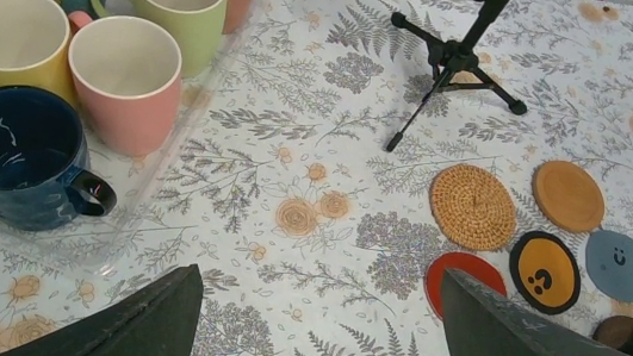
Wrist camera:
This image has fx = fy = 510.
### If you pull the grey-blue coaster at x=616, y=260 toward the centre of the photo, on which side of it are you, left or right?
Left.

### A puck slides from the grey-blue coaster at x=616, y=260 horizontally toward the left border of the image. Will it go over the image's central vertical line?
Yes.

